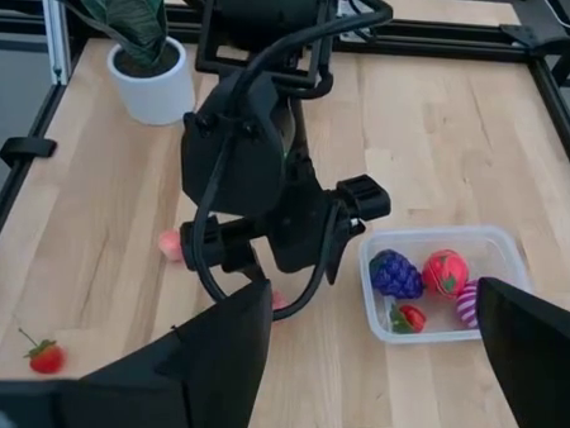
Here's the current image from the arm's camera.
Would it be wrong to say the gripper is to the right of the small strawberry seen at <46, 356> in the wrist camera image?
no
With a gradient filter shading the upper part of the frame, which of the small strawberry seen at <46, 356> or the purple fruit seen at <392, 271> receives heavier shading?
the purple fruit
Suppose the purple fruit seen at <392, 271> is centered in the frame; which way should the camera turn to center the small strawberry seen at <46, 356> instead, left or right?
left
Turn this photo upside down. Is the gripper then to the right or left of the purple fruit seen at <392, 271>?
right
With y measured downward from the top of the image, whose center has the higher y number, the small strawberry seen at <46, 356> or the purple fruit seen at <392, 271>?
the small strawberry
